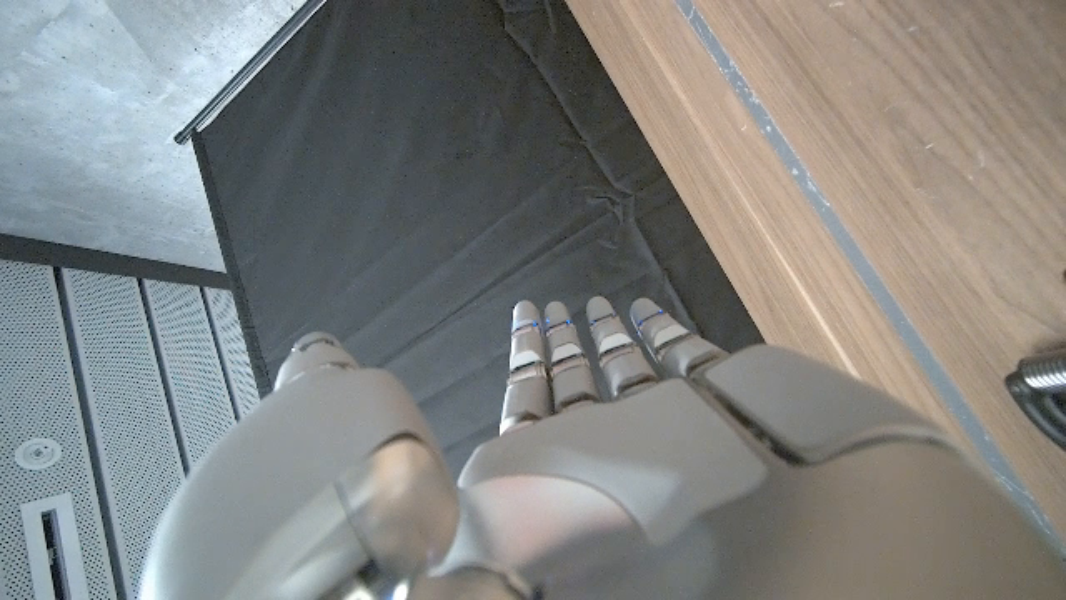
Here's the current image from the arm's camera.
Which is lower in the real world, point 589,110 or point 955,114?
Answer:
point 955,114
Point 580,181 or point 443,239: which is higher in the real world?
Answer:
point 443,239
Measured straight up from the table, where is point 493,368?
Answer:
around 372 mm
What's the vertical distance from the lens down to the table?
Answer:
around 176 mm
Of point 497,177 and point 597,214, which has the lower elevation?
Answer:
point 597,214
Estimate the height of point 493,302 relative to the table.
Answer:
around 326 mm
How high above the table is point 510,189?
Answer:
around 220 mm
